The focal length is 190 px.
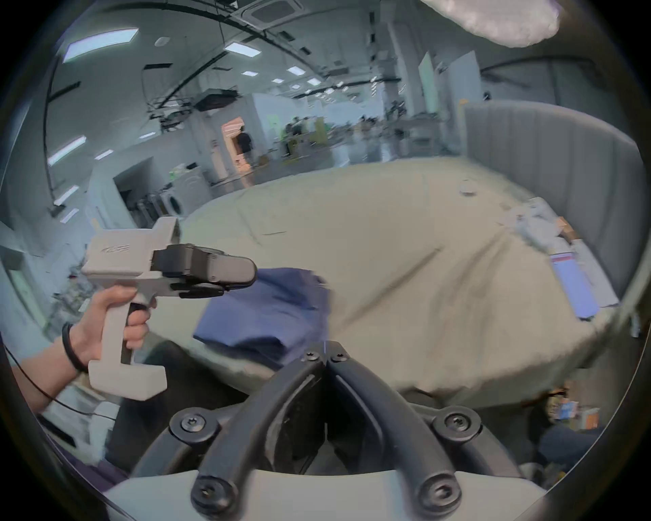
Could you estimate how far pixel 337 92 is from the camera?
16.368ft

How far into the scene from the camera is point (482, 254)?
309 millimetres

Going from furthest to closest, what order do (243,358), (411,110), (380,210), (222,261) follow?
(411,110), (380,210), (243,358), (222,261)

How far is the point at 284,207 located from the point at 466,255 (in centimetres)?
63.1

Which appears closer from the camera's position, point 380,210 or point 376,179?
point 380,210

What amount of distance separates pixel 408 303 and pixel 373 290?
63mm

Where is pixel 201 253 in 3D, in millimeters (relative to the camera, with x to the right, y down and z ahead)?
(-120, -6, 161)

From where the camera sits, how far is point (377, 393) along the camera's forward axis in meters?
0.062

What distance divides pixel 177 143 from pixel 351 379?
880.2 cm

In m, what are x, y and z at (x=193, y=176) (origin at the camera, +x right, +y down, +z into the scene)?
(-1.997, -1.278, 2.288)

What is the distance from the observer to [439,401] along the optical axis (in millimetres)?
164

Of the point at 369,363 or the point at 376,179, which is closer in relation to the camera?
the point at 369,363

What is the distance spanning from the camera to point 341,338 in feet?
0.848

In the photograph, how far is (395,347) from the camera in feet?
0.743

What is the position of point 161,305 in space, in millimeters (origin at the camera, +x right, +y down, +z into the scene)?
(-479, 131, 418)

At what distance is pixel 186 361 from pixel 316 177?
1.026 metres

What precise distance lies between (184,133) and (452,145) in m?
8.847

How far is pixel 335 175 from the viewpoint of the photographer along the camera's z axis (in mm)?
993

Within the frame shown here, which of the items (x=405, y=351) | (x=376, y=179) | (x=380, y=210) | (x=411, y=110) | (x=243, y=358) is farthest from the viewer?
(x=411, y=110)

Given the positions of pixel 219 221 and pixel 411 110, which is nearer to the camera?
pixel 219 221

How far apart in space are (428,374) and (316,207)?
59.6 cm

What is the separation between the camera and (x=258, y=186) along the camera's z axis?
1.250m

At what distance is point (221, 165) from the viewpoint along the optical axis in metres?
6.418
